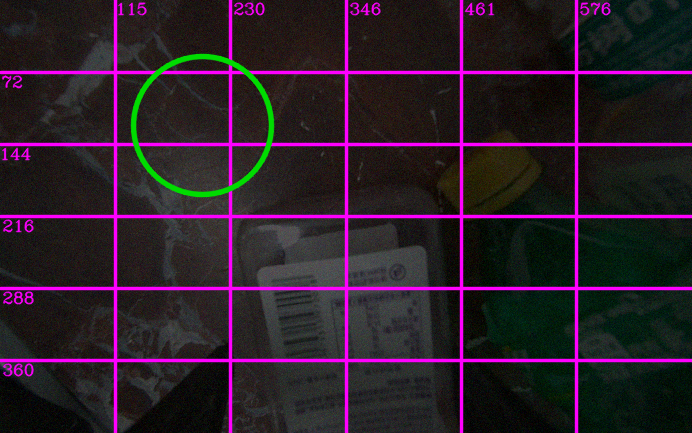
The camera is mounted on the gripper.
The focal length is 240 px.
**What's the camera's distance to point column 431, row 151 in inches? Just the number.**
4.3

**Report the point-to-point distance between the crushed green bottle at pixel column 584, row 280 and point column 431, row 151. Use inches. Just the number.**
2.7

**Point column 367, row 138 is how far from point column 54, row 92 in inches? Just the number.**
5.4

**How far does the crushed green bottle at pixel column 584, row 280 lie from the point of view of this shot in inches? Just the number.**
3.3

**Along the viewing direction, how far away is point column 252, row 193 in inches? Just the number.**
4.4

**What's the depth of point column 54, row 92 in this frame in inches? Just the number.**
4.1

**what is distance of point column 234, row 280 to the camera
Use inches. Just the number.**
4.7

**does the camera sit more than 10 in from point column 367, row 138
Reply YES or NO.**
NO.

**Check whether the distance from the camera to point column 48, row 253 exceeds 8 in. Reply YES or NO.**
NO.

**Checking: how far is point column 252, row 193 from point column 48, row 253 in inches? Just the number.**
4.1

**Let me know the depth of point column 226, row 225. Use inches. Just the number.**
4.5

